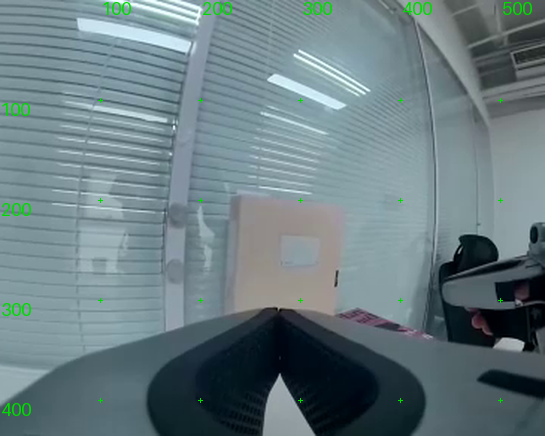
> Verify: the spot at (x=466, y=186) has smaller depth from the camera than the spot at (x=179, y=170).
nope
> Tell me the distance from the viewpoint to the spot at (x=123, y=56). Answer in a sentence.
I'd estimate 31.1 centimetres.
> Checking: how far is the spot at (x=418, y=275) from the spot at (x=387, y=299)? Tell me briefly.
roughly 26.5 centimetres
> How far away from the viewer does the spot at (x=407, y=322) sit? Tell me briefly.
85.6 centimetres or so.
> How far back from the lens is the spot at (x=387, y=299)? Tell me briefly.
Approximately 75.0 centimetres.
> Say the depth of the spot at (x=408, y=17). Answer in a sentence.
It's roughly 88.6 centimetres from the lens.
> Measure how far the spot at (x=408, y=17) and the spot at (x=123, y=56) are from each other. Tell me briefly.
roughly 148.8 centimetres
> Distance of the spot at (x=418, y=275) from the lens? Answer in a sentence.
It's 88.1 centimetres away.
